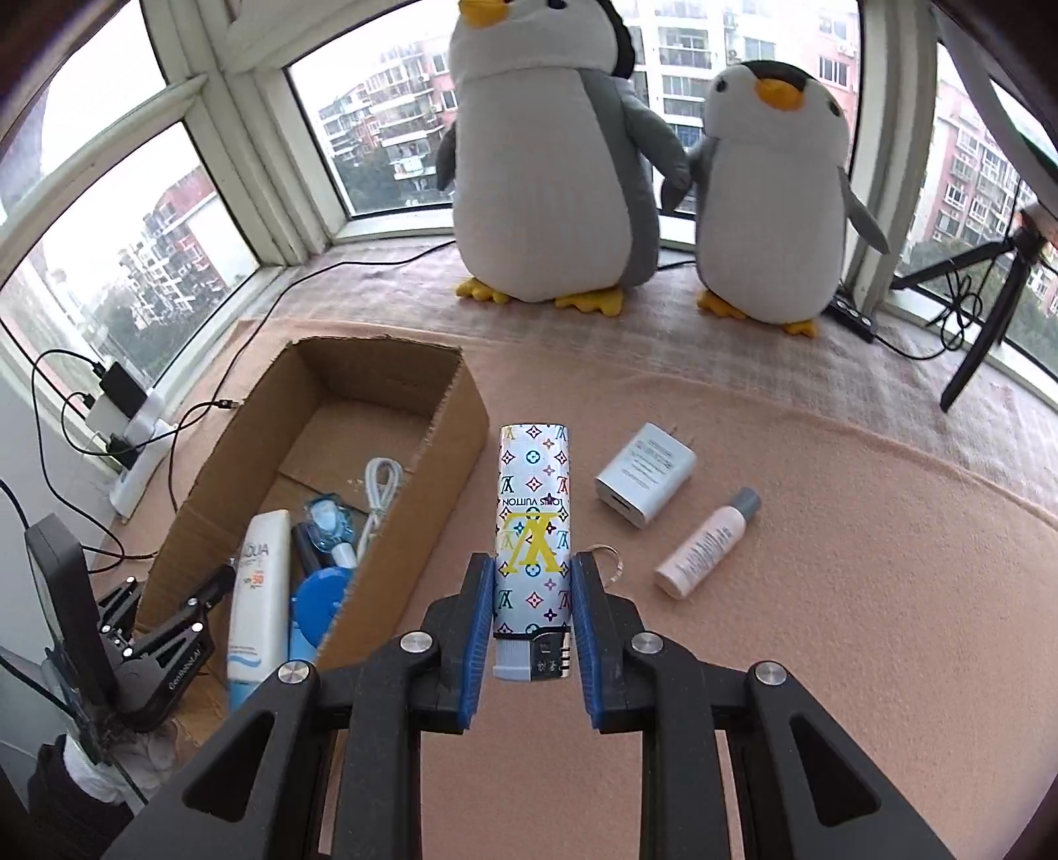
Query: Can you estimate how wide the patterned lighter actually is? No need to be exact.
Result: Approximately 2 centimeters
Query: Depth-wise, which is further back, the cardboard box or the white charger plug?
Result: The cardboard box
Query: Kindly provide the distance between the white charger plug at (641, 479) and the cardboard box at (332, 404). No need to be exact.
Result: Approximately 24 centimeters
